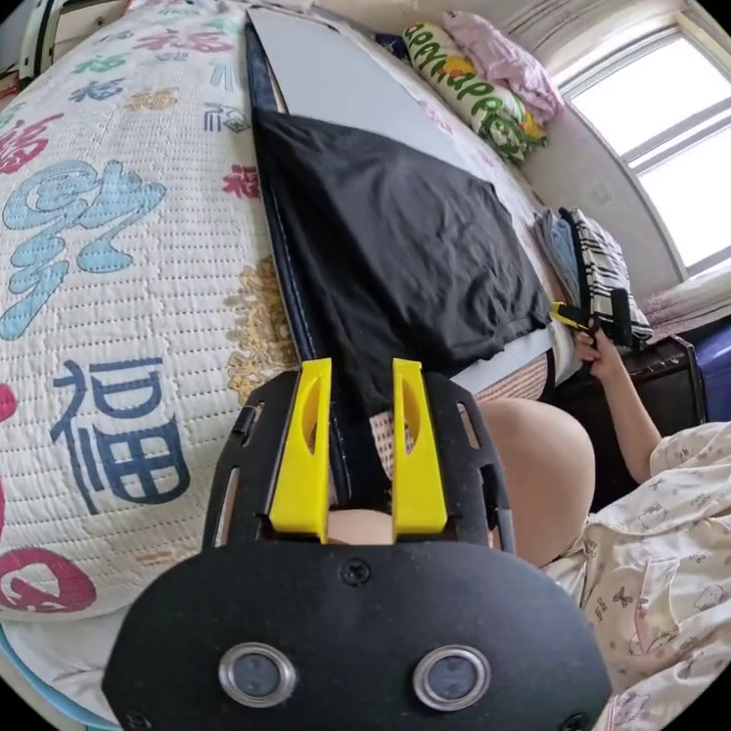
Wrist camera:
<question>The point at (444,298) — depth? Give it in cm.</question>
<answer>32.6</answer>
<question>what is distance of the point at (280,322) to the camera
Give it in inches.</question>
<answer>8.5</answer>
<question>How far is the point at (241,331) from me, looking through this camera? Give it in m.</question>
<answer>0.195</answer>
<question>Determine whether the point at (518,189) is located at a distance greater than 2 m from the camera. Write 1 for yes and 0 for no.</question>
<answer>0</answer>
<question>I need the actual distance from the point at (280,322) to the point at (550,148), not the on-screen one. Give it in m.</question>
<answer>2.112</answer>
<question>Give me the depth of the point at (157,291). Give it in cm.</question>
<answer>16.4</answer>
